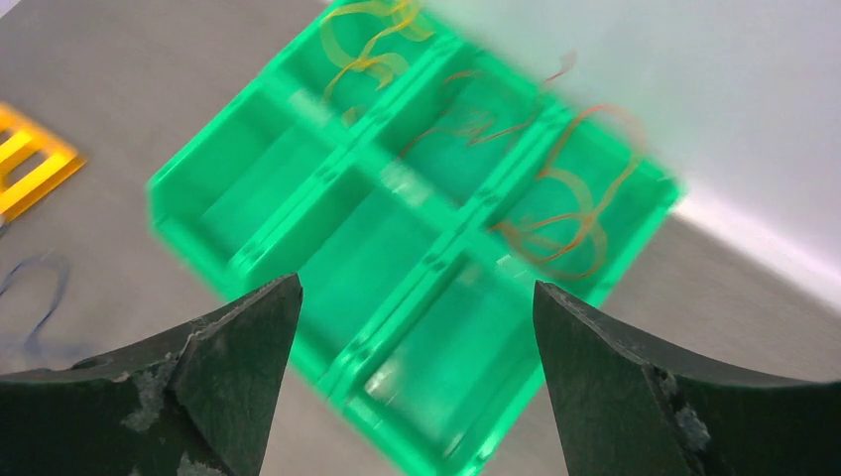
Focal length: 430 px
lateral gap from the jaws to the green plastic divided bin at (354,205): left 7 cm
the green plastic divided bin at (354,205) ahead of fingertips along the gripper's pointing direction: 22 cm
